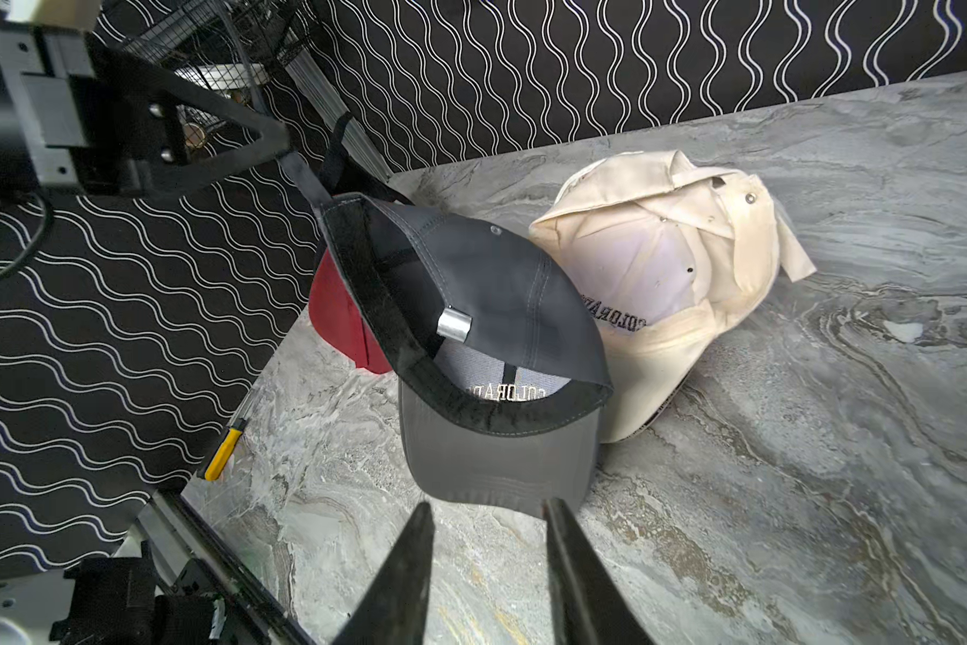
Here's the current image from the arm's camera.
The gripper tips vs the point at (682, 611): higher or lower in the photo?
higher

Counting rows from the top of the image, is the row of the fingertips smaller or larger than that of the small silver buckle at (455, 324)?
larger

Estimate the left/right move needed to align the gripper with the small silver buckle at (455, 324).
2.5 cm to the left

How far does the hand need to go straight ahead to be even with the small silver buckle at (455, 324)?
13.7 cm

